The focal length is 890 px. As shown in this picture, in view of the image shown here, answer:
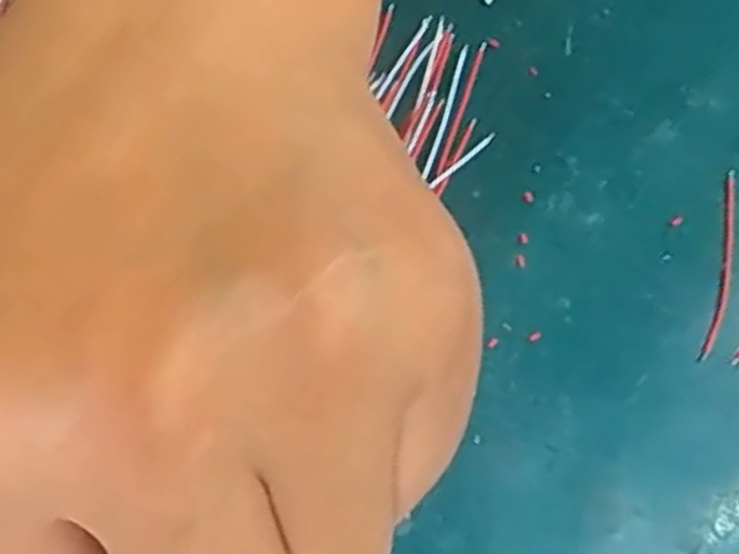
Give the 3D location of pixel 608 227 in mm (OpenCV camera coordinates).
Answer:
(54, -11, 201)

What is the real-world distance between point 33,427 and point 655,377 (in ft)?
0.445

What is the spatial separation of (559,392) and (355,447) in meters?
0.091

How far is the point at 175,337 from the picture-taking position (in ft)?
0.328

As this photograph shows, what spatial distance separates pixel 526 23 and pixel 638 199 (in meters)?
0.052

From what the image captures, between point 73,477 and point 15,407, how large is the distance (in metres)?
0.011

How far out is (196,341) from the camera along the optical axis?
3.94 inches

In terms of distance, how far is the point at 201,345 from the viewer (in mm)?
100

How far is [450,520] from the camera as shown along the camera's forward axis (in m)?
0.183

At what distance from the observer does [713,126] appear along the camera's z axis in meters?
0.208

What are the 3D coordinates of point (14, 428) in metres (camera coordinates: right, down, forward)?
(-0.039, 0.017, 0.098)

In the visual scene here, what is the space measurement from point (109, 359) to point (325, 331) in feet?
0.080

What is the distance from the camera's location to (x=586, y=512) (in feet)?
0.600

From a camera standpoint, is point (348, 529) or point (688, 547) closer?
point (348, 529)

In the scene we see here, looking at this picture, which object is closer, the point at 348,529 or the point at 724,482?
the point at 348,529

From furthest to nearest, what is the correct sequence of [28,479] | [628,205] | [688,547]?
1. [628,205]
2. [688,547]
3. [28,479]

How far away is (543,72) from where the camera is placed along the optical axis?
0.698 feet

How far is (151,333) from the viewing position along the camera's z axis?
0.100 metres

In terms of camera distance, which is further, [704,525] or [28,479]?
[704,525]

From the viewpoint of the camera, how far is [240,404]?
100 mm

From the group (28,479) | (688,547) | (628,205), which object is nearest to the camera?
(28,479)

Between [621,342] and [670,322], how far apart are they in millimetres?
12

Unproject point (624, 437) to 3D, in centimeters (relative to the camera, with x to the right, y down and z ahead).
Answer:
(5.4, 3.4, 18.7)
